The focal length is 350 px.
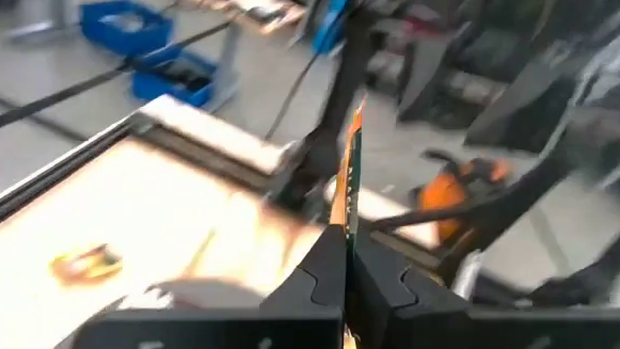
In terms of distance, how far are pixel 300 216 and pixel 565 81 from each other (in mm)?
558

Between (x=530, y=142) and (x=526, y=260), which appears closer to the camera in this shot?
(x=530, y=142)

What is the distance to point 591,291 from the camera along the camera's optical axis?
66.2 cm

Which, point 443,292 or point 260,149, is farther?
point 260,149

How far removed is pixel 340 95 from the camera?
0.598m

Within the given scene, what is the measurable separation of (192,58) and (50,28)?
93.1 centimetres

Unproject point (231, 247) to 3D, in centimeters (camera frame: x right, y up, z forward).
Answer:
(-13.6, -12.6, 59.5)

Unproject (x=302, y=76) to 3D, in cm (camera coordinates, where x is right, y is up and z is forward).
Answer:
(-7.7, 101.4, 360.0)

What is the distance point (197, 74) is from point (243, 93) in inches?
20.03

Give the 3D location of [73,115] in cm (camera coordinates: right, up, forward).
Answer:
(-128.9, 31.9, 188.2)

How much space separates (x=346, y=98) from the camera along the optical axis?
59.9cm

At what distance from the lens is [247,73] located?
316.0 cm

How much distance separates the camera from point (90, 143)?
2.071ft

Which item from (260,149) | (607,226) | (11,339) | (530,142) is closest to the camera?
(530,142)

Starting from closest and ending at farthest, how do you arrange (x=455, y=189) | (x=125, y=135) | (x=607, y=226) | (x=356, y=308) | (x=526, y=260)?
(x=356, y=308)
(x=125, y=135)
(x=455, y=189)
(x=526, y=260)
(x=607, y=226)

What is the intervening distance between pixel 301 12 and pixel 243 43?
1.563m

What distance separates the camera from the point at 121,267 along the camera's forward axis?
49.1 cm

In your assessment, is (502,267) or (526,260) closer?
(502,267)

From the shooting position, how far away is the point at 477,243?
2.189 ft

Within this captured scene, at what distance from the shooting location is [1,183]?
1422mm

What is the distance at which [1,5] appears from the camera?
240.8 cm

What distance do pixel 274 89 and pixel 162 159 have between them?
2.550 metres

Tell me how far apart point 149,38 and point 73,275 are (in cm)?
253.5
